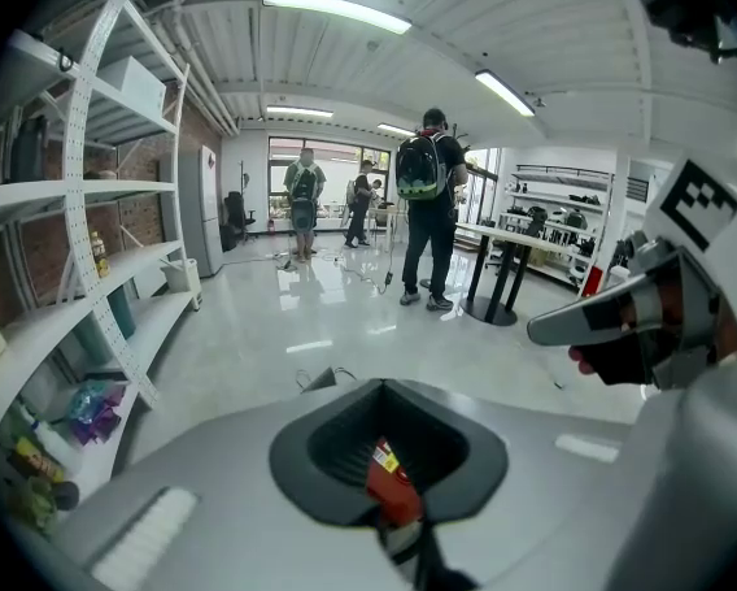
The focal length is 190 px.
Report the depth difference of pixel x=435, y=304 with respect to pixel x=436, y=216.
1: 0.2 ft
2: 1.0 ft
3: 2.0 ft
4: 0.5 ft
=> 2: 1.0 ft
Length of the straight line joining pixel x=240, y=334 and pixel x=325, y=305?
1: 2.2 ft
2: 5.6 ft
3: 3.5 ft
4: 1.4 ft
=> 1: 2.2 ft
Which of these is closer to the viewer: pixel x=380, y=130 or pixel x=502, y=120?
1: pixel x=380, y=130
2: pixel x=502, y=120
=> 2: pixel x=502, y=120
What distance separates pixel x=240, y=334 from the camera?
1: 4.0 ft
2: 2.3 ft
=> 1: 4.0 ft
